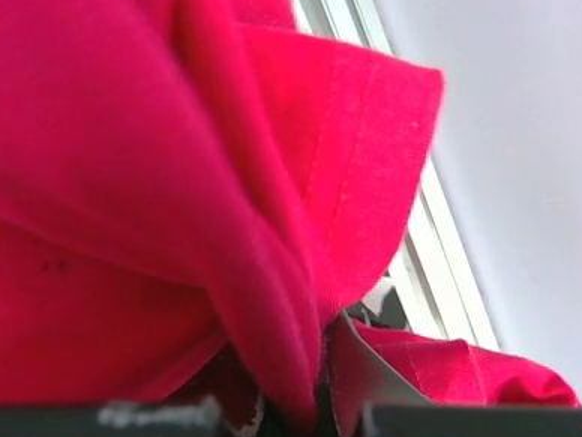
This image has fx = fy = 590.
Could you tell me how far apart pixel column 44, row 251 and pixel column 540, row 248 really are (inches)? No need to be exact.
9 inches
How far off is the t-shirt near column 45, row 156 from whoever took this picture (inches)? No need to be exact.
4 inches
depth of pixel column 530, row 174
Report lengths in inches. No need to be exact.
10 inches
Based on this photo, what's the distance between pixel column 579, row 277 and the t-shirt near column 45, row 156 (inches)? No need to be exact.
9 inches
